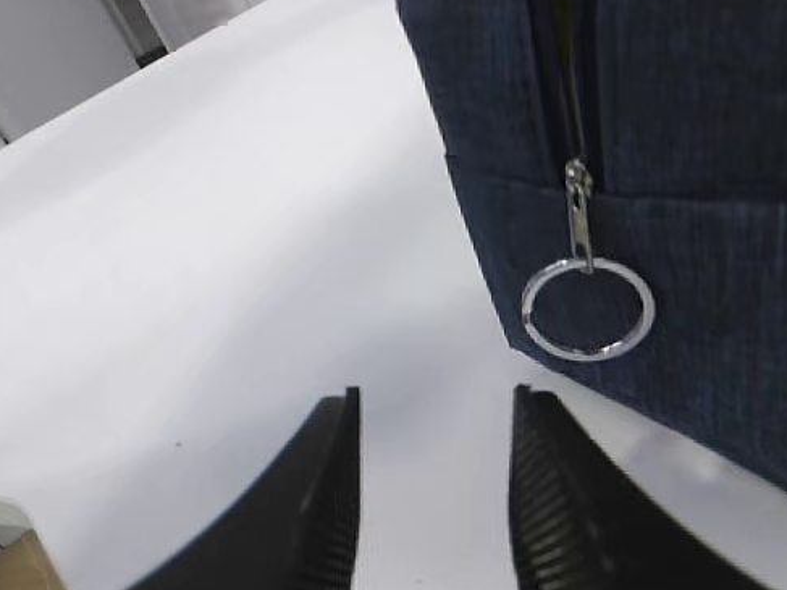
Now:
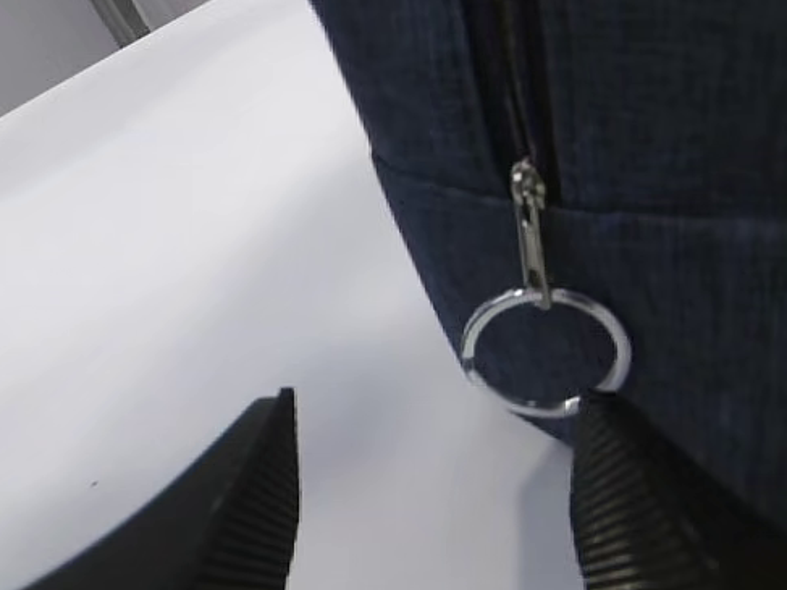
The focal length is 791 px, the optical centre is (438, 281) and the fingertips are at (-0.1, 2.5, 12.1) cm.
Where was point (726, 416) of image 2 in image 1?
[727, 354]
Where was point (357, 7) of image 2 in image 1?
[449, 45]
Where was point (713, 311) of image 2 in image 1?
[718, 273]
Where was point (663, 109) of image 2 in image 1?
[684, 122]
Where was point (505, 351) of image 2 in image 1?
[556, 308]
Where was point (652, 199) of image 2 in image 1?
[674, 188]
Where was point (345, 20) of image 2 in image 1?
[437, 54]
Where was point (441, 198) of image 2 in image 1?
[505, 189]
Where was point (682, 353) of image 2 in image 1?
[695, 306]
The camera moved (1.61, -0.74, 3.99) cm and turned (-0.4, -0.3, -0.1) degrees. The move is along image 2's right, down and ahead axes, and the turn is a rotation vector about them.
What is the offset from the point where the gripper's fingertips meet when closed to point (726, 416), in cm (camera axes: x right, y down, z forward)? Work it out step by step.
In image 1: (727, 354)
Lens distortion: small
With the camera's turn undone = (727, 354) rotated by (0.4, 0.3, 0.1) degrees = (731, 349)
Parallax in y = 349 - 416 = -67 px
Pixels from centre = 349 - 281 = 68 px
Depth = (focal length · move down - pixels from centre · move ahead) / parallax = (791 · (-0.74) - 68 · 3.99) / (-67) = (-585.34 - 271.32) / (-67) = -856.66 / (-67) = 12.8 cm
Right of the camera = (x - centre x) · depth / focal length = (726 - 438) · 12.8 / 791 = 4.7 cm
Down from the camera = (y - centre y) · depth / focal length = (416 - 281) · 12.8 / 791 = 2.2 cm
Offset = (right, down, depth) - fingertips = (4.7, 2.2, 12.8) - (-0.1, 2.5, 12.1) = (4.8, -0.3, 0.7) cm
Is that point where the fingertips would close? maybe
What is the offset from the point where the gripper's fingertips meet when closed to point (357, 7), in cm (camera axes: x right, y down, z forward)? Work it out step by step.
In image 1: (449, 45)
Lens distortion: small
With the camera's turn undone = (449, 45) rotated by (0.4, 0.3, 0.1) degrees = (454, 39)
Parallax in x = 454 - 357 = 97 px
Pixels from centre = 454 - 438 = 16 px
Depth = (focal length · move right - pixels from centre · move ahead) / parallax = (791 · 1.61 - 16 · 3.99) / 97 = (1273.51 - 63.84) / 97 = 1209.67 / 97 = 12.5 cm
Right of the camera = (x - centre x) · depth / focal length = (357 - 438) · 12.5 / 791 = -1.3 cm
Down from the camera = (y - centre y) · depth / focal length = (7 - 281) · 12.5 / 791 = -4.3 cm
Offset = (right, down, depth) - fingertips = (-1.3, -4.3, 12.5) - (-0.1, 2.5, 12.1) = (-1.2, -6.8, 0.4) cm
Is that point where the fingertips would close? no
